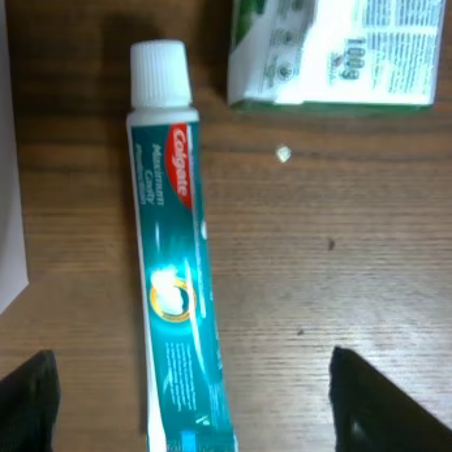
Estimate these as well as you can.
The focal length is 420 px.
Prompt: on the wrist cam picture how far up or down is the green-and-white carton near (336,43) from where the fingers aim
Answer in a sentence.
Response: The up/down move of the end effector in its own frame that lines it up with the green-and-white carton is 6.7 cm up.

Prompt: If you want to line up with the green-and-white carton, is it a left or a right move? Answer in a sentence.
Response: Aligning the TCP with the green-and-white carton requires a shift to the right.

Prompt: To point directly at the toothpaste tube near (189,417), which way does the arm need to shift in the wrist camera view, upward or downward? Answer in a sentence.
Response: As shown by the wrist cam, the gripper reaches the toothpaste tube near (189,417) in aim by moving down.

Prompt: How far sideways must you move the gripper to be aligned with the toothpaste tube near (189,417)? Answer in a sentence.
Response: Compared with the fingertips, the toothpaste tube near (189,417) sits off to the side by 0.2 cm right.

